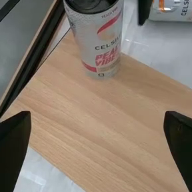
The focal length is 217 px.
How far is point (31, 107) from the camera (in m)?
0.323
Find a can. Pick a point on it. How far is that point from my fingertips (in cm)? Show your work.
Where the fingertips would meet: pixel (96, 119), depth ≈ 11.0 cm
Can: pixel (95, 20), depth ≈ 19.1 cm
Forward = object depth - fingertip depth = 19.1 - 11.0 = 8.1 cm
Right of the fingertips ≈ 0.7 cm
Down from the fingertips ≈ -7.3 cm
Straight-line distance = sqrt(forward^2 + right^2 + down^2) = sqrt(8.1^2 + 0.7^2 + (-7.3)^2) = 10.9 cm
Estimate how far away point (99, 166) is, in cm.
28.0
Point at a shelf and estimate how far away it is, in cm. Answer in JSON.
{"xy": [127, 127], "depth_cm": 29.5}
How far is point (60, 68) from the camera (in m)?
0.345
